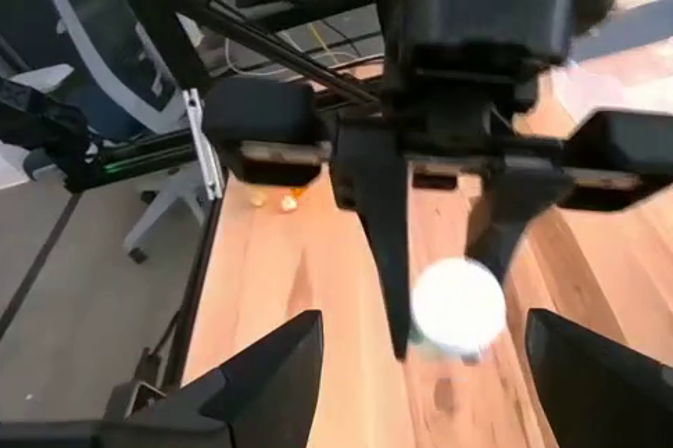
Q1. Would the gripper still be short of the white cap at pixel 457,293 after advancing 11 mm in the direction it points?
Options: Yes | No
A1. Yes

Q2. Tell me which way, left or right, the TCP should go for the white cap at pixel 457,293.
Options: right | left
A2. right

